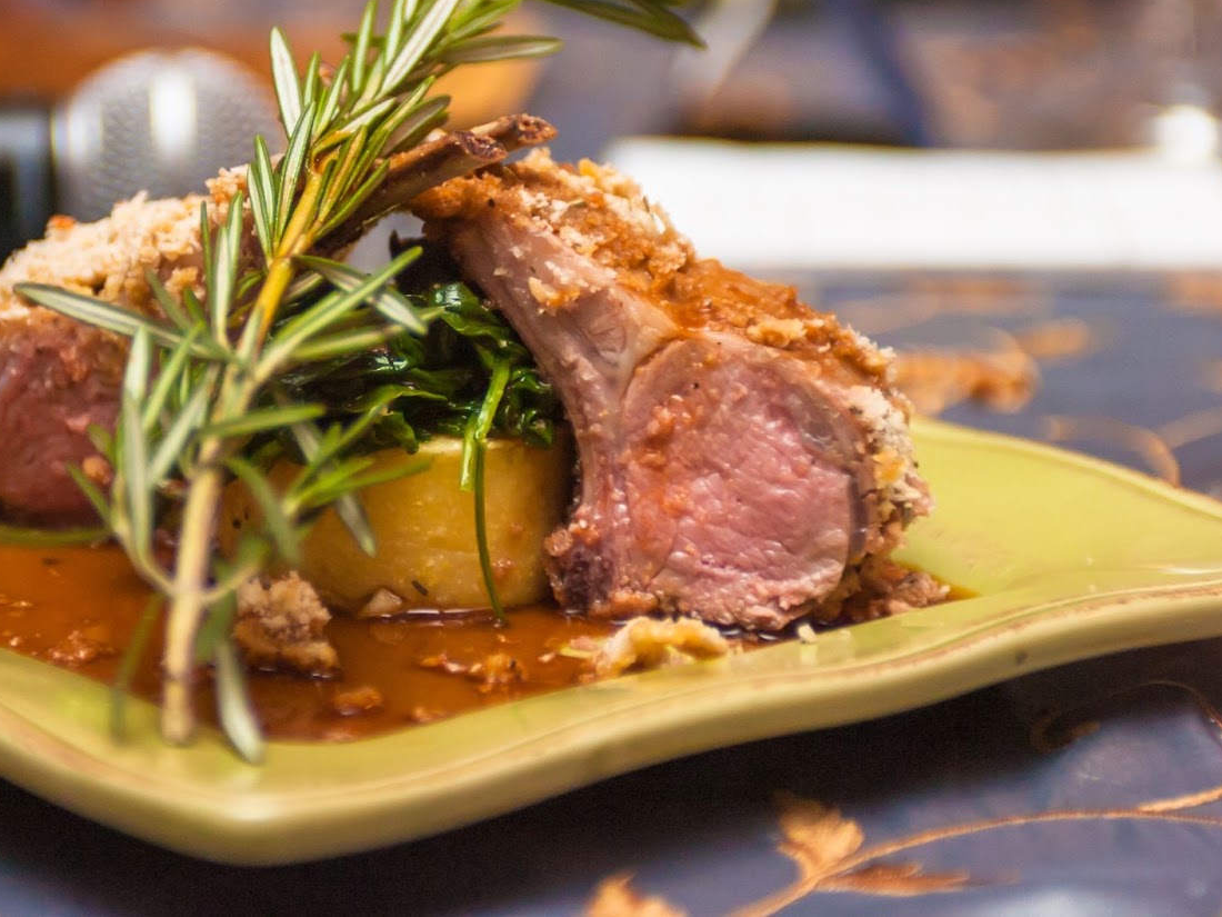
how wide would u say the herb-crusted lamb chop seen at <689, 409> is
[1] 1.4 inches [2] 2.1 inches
2

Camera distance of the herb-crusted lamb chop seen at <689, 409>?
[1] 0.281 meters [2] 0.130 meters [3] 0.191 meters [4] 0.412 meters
4

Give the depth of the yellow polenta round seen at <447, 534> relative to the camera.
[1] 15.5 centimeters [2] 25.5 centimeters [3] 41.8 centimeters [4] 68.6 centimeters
3

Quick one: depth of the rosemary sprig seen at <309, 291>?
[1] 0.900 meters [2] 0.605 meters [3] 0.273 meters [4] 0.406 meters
4

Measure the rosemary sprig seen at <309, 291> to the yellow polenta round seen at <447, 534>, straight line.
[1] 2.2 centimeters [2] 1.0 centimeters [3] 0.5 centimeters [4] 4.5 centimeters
4

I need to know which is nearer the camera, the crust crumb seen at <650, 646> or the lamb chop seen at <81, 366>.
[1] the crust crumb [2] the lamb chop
1

